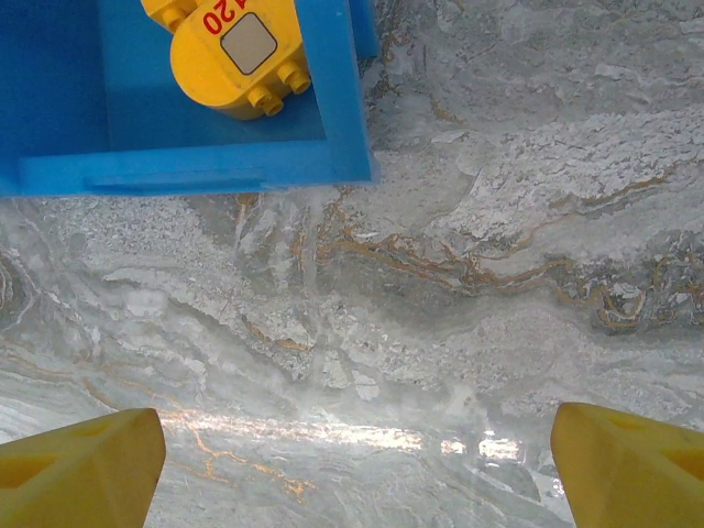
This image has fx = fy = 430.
<question>Please report the distance between the lens and the surface at (x=316, y=336). Reply in plain English.</question>
<answer>Close to 21.7 cm.</answer>
<question>Nearer to camera: the surface at (x=66, y=363), or the surface at (x=413, y=232)? Reply in plain English.</question>
<answer>The surface at (x=413, y=232) is the nearer one.</answer>
<question>distance camera the surface at (x=550, y=220)
Reply in plain English.</question>
<answer>19.3 cm or so.</answer>
<question>Kindly provide the distance between the surface at (x=413, y=232) and the surface at (x=410, y=283). Reply in plain English.</question>
<answer>Roughly 2.4 cm.</answer>
<question>From this vantage point, how far off is the surface at (x=410, y=283)? Reply in plain English.</question>
<answer>Estimated at 20.6 cm.</answer>
<question>What depth would a depth sensor at the camera report for the surface at (x=408, y=142)? Reply in plain English.</question>
<answer>I'd estimate 19.8 cm.</answer>
